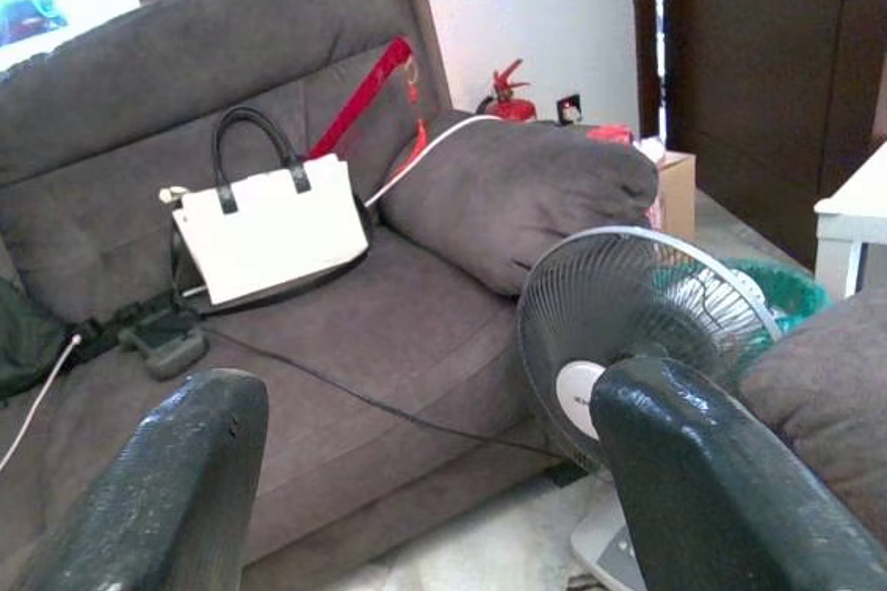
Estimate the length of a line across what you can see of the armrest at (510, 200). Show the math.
Actual size ≈ 31.8 cm
Edge pixels: (426, 247), (611, 144)
Apparent size = √((611 − 426)² + (247 − 144)²) = 212 px
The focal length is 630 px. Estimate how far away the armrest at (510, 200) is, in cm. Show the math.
Distance = focal length × actual size ÷ apparent size = 630 × 31.8 ÷ 212 = 94.5 cm
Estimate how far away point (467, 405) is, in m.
0.88
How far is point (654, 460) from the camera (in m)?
0.08
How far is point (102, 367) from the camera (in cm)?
101.3
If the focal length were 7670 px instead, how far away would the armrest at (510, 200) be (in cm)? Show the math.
Distance = focal length × actual size ÷ apparent size = 7670 × 31.8 ÷ 212 = 1150.5 cm
